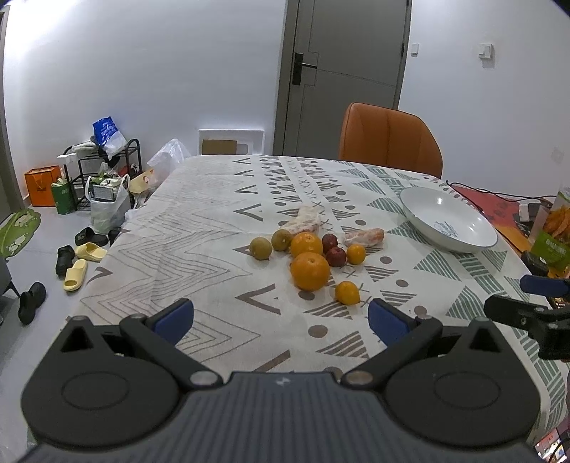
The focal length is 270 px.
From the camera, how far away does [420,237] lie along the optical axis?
0.395 m

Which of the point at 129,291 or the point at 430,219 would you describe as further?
the point at 430,219

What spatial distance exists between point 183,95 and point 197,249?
164.0 cm

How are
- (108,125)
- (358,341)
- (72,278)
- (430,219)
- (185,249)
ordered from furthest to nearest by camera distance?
(108,125) > (72,278) > (430,219) > (185,249) > (358,341)

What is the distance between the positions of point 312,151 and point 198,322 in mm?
1764

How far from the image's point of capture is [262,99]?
159.6 centimetres

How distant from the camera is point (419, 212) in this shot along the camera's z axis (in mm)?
457

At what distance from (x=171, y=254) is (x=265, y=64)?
5.353ft

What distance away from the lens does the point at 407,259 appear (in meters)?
0.342

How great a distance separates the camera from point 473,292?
291 millimetres

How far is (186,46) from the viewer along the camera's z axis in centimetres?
131.6

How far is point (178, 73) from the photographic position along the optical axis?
141.6 cm

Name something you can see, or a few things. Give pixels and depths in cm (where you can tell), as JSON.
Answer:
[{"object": "white bowl", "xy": [447, 220], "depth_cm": 45.2}, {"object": "snack box", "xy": [556, 235]}, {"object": "rack", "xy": [134, 151], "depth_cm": 158.5}, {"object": "orange chair", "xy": [390, 137], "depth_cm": 91.0}]

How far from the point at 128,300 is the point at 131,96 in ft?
6.028

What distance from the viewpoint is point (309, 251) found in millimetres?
282

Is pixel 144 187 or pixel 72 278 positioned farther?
pixel 144 187

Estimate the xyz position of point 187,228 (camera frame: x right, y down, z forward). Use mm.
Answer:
(-131, -14, 351)

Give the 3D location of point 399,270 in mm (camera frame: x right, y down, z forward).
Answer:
(153, 42, 322)
